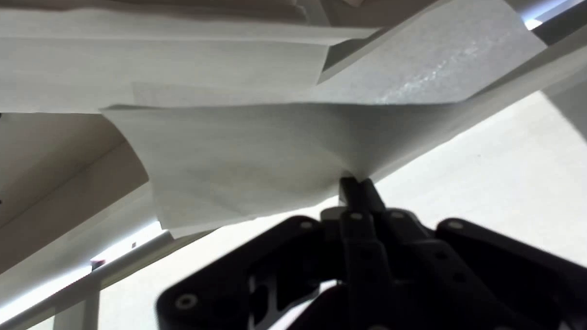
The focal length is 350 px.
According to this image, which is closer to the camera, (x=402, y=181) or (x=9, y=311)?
(x=402, y=181)

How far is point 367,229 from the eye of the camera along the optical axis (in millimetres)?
119

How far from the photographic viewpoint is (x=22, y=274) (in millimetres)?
608

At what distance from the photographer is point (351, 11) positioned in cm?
39.4

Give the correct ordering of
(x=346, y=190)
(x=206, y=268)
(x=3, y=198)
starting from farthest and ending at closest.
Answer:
(x=3, y=198) → (x=346, y=190) → (x=206, y=268)

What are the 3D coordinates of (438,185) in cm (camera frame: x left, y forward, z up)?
(-16.4, 40.4, -2.3)

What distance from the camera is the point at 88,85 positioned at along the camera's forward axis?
235 millimetres

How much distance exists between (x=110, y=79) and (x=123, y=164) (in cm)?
32.1

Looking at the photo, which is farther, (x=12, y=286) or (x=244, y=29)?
(x=12, y=286)

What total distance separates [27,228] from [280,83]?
1.872 ft

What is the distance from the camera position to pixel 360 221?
0.12 metres

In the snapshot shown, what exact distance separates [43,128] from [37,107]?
1.001 ft

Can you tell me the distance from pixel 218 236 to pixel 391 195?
0.25 m

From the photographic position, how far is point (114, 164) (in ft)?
1.75

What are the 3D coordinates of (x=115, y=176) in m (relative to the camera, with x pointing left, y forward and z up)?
(0.263, 0.523, -0.017)

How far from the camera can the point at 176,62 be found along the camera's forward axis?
23.6 cm

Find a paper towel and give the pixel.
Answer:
[248,156]

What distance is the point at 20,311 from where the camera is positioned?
0.72 meters
